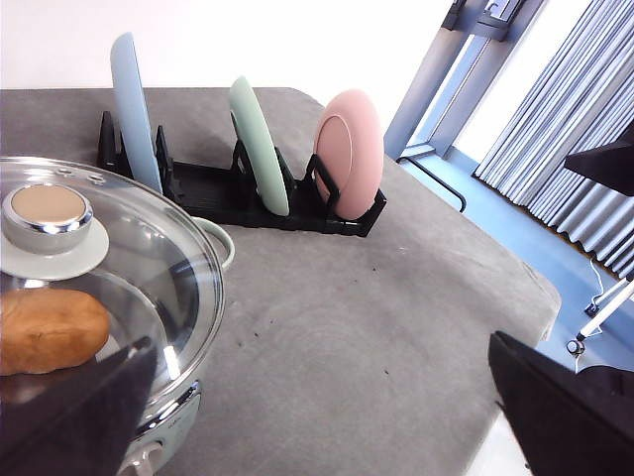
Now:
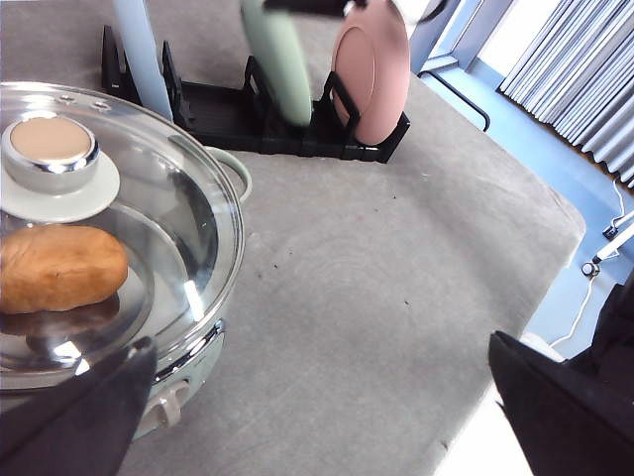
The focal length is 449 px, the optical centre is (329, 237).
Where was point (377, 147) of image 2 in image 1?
[356, 222]
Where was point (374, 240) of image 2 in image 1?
[354, 310]
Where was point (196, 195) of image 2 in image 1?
[180, 262]
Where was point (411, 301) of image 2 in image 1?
[391, 371]
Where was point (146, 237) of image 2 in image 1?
[128, 302]
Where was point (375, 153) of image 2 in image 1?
[355, 227]
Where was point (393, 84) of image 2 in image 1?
[369, 165]
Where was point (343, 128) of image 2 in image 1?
[324, 204]
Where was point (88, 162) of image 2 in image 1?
[81, 224]
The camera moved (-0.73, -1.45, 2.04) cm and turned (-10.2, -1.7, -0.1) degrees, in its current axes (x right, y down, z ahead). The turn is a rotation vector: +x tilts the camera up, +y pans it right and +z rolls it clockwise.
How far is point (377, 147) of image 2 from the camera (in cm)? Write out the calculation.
Same point in image 1: (356, 222)
Lens distortion: small
Corrected for the turn = (356, 222) rotated by (10.2, 1.7, 0.1) degrees = (370, 141)
Disparity in x = 370 − 377 = -7 px, too small to triangulate
Depth by eye ≈ 70.0 cm
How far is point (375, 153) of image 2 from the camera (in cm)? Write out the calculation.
Same point in image 1: (355, 227)
Lens distortion: small
Corrected for the turn = (355, 227) rotated by (10.2, 1.7, 0.1) degrees = (369, 146)
Disparity in y = 146 − 153 = -7 px, too small to triangulate
Depth by eye ≈ 70.7 cm
